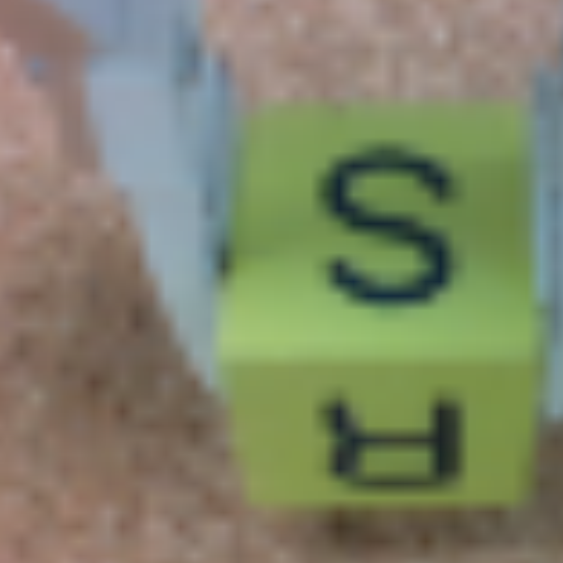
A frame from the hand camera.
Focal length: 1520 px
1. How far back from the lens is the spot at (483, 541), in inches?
Somewhere near 7.5 inches.
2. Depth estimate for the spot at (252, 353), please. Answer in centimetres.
About 16.9 centimetres from the camera.
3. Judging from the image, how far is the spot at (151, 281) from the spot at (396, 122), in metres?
Around 0.055 metres.
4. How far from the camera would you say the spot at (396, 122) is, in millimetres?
The camera is 184 millimetres from the spot at (396, 122).
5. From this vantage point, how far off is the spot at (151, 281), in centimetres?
It's roughly 22.3 centimetres from the lens.
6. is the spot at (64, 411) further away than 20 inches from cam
no
